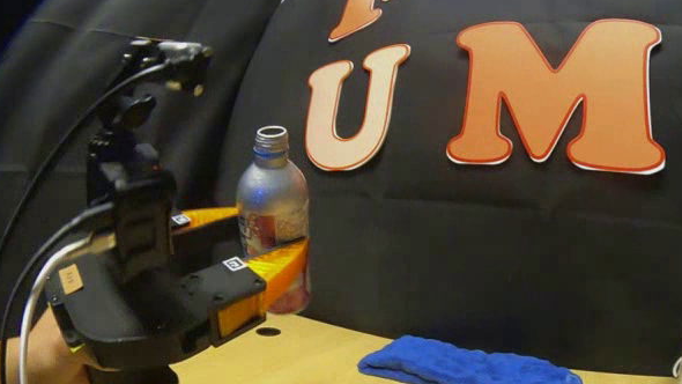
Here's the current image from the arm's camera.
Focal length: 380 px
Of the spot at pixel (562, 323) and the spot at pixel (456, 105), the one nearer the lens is the spot at pixel (562, 323).
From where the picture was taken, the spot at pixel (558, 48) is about 484 millimeters away.
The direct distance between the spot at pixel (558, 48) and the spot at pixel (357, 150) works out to 441 millimeters.
